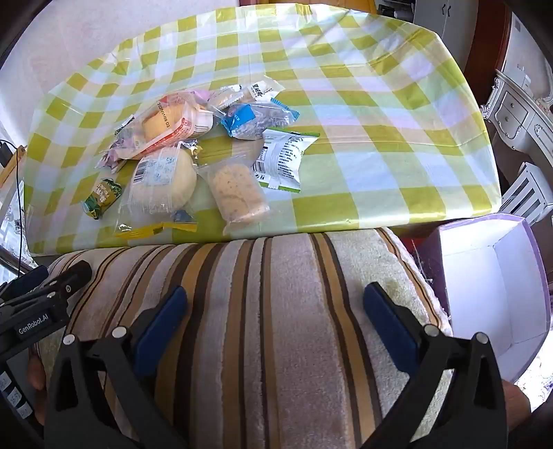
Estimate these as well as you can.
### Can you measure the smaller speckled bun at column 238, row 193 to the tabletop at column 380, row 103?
28.7 centimeters

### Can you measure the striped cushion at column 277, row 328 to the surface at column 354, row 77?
43.1 centimeters

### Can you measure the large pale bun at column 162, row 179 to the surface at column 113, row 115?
38.6 centimeters

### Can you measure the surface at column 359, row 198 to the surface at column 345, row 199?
1.5 centimeters

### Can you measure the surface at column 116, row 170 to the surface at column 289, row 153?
24.1 centimeters

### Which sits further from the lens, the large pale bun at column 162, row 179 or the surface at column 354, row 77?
the surface at column 354, row 77

